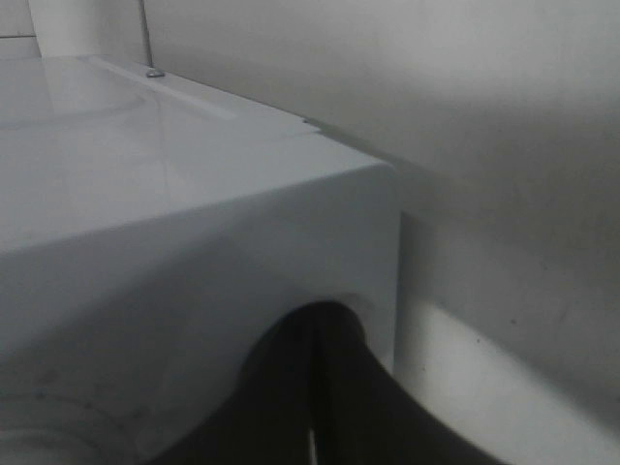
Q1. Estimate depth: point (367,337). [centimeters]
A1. 11.9

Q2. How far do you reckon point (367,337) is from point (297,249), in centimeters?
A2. 3.5

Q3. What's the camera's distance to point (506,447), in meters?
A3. 0.124

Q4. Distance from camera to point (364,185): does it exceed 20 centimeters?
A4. No.

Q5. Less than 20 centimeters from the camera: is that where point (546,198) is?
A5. Yes.

